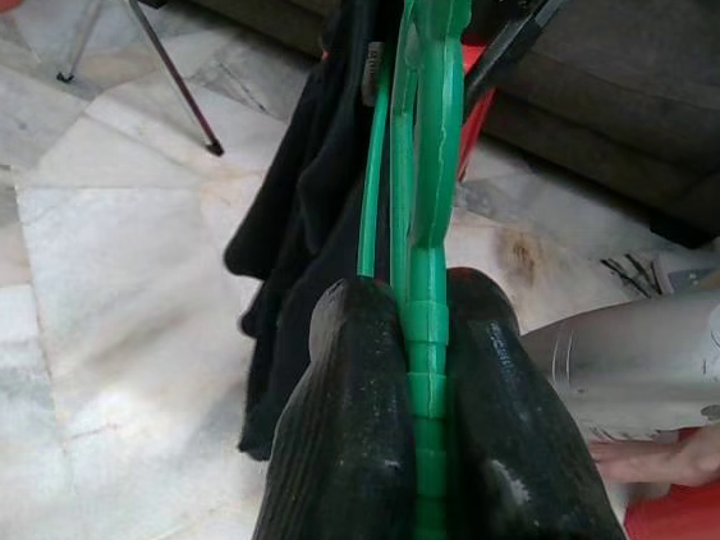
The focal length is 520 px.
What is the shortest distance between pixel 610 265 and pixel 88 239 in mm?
1132

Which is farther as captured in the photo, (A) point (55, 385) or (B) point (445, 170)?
(A) point (55, 385)

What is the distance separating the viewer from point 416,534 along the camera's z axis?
6.0 centimetres

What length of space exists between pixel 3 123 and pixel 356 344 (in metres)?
1.291

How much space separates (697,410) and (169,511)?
0.712 metres

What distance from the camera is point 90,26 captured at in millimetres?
1075

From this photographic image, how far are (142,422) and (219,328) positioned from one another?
0.196m

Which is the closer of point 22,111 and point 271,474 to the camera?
point 271,474

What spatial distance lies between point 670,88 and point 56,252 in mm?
1225

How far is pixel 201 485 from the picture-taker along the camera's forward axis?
0.780 meters

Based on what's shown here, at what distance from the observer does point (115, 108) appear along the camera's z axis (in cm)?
116.1

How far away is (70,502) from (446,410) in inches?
33.63

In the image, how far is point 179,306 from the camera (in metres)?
0.928

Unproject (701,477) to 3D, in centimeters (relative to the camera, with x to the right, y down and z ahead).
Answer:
(54.5, 33.2, 81.3)

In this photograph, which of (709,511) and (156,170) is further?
(156,170)

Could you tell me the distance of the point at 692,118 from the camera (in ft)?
3.411

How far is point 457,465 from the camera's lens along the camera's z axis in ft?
0.201

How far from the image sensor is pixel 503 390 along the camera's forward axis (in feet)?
0.204

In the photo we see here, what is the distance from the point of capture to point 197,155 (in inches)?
44.35

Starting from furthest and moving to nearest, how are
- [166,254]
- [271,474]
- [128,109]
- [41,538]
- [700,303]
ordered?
1. [128,109]
2. [166,254]
3. [41,538]
4. [700,303]
5. [271,474]

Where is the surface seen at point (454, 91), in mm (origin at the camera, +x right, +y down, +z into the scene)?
(13, -24, 69)

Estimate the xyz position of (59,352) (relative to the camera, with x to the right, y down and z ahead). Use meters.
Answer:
(-0.492, 0.135, 0.851)

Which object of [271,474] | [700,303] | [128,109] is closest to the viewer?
[271,474]
